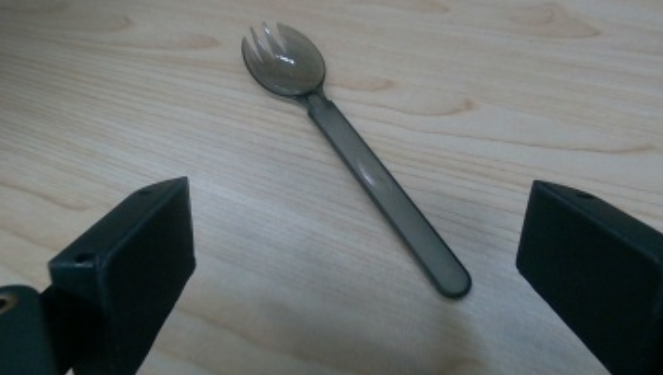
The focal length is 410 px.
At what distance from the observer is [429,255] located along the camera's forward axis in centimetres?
12.7

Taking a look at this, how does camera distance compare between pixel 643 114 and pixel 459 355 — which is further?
pixel 643 114

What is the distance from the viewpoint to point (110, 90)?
0.562 ft

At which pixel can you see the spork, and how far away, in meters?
(353, 160), 0.146 meters

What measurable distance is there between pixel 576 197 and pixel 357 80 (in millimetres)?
109

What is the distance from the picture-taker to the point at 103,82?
17.4cm

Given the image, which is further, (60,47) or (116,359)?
(60,47)

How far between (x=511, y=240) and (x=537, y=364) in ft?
0.12

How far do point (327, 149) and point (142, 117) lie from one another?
0.258ft

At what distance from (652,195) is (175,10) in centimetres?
21.9

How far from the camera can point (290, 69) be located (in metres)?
0.17

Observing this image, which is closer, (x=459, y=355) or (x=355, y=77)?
(x=459, y=355)

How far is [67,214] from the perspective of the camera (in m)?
0.14

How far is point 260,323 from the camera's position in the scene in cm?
12.1

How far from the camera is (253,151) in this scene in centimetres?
15.3

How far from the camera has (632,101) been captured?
0.16 m

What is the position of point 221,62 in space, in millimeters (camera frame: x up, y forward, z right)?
(57, 179, -50)

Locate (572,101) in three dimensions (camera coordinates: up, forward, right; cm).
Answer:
(3.5, 16.5, 9.7)
